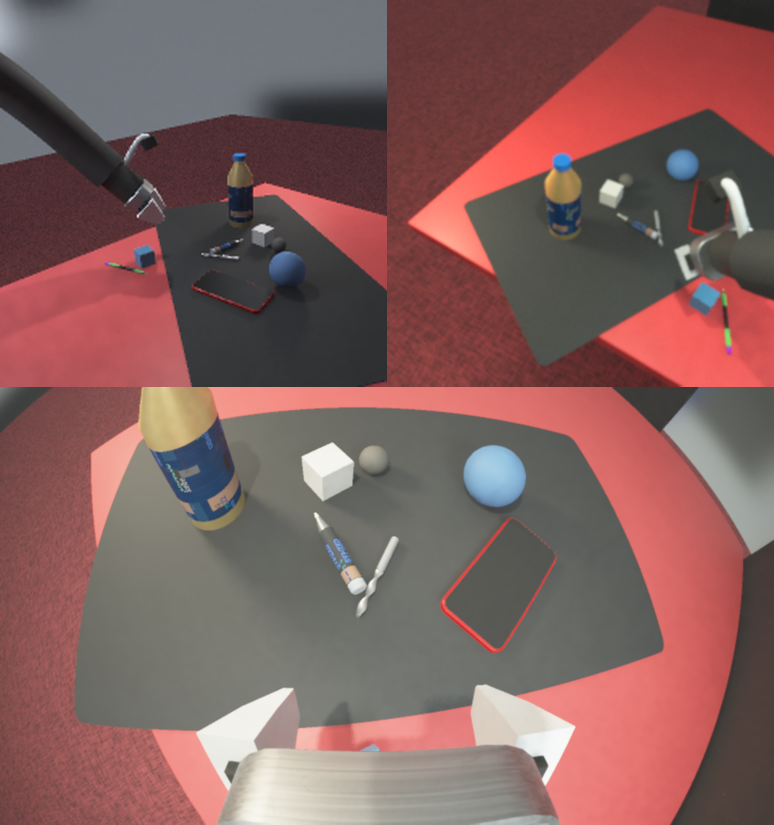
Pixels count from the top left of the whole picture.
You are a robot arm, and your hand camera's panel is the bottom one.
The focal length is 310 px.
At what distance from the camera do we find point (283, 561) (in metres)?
0.270

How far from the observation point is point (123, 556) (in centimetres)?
24.8

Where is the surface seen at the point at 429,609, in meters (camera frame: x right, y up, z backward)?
(0.037, -0.003, -0.272)

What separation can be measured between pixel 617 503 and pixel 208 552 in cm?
55.3

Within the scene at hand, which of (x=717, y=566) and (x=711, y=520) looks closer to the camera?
(x=717, y=566)

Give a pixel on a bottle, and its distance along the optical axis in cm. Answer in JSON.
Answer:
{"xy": [191, 452], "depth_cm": 18.4}

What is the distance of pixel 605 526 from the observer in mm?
353

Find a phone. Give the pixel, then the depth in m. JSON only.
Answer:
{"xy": [499, 585], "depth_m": 0.282}

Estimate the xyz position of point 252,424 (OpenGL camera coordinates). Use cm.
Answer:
(-17.2, 23.3, -33.1)

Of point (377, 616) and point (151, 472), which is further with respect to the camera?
point (151, 472)

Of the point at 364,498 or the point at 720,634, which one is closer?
the point at 364,498

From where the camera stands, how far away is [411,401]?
386 mm

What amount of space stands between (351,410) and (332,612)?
0.926ft

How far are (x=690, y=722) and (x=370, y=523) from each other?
500 millimetres

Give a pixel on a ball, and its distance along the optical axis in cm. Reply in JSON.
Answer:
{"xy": [373, 459], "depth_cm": 29.3}

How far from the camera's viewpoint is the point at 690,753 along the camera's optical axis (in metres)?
0.253

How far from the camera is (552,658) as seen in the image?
0.272 meters

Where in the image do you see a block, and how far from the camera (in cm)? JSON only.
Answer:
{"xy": [328, 471], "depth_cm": 26.8}

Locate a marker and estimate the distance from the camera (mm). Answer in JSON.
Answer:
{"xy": [341, 557], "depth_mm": 263}

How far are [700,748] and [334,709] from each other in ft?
1.673

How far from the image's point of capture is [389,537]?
0.961 ft

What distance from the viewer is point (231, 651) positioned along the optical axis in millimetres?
235
